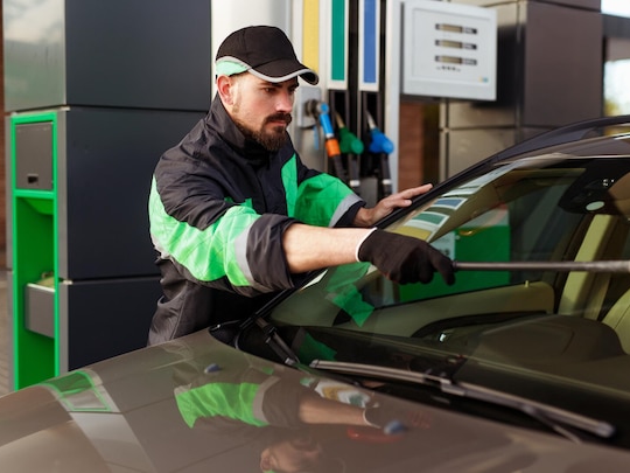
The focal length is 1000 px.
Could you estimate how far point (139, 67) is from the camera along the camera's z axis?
15.7ft

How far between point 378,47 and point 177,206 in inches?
115

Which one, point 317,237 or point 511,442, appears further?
point 317,237

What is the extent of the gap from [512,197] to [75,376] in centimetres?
122

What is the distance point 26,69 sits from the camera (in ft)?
16.2

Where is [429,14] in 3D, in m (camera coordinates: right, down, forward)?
(0.68, -1.30, 5.85)

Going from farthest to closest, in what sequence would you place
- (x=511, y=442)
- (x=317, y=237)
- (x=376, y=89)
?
(x=376, y=89), (x=317, y=237), (x=511, y=442)

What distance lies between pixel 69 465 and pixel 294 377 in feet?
1.63

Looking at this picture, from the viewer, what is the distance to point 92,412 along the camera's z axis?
2.02 meters

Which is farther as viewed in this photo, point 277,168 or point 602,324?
point 277,168

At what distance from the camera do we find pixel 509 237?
3.83 meters

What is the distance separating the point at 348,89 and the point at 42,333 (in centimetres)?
198

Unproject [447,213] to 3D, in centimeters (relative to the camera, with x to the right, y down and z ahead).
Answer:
(35, -6, 266)

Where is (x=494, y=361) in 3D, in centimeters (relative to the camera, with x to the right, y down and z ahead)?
(36, 25, 200)

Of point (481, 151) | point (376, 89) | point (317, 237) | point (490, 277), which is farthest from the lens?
point (481, 151)

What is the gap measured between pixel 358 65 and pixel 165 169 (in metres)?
2.57

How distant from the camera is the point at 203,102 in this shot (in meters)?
4.98

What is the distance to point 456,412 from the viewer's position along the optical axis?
5.72 ft

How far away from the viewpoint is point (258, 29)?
280cm

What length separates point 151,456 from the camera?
1727mm

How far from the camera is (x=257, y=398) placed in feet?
6.39

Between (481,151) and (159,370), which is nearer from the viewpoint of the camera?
(159,370)

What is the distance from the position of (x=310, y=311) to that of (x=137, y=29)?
2709 millimetres
